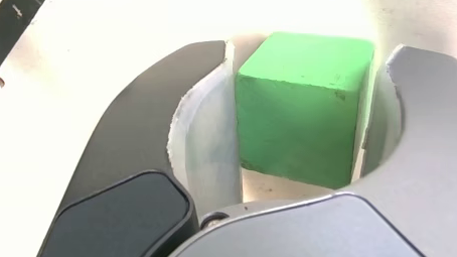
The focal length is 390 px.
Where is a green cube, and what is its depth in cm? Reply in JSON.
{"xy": [298, 87], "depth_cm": 12.1}
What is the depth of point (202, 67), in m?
0.10
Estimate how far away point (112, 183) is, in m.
0.07
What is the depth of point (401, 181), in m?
0.06
